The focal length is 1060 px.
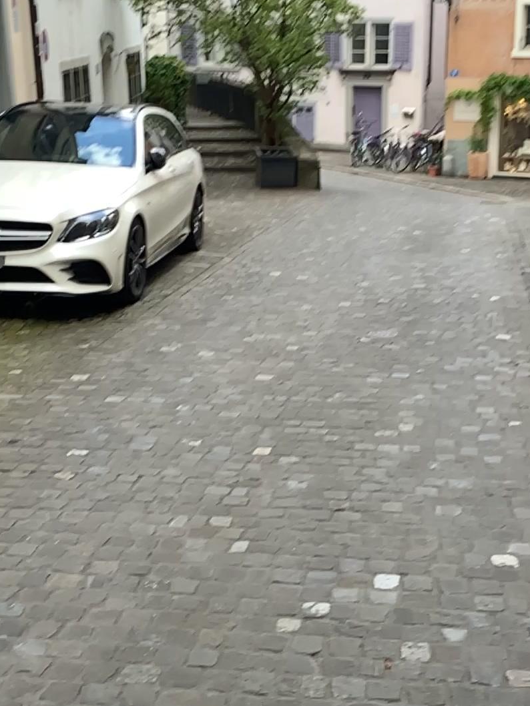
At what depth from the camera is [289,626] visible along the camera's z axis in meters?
3.15

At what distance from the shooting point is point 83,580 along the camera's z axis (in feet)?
11.3

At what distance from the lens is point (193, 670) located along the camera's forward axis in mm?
2910

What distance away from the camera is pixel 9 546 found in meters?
3.69

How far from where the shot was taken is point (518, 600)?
326 centimetres

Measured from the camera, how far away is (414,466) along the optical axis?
175 inches

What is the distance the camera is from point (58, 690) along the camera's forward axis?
9.23ft

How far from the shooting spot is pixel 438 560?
11.7ft
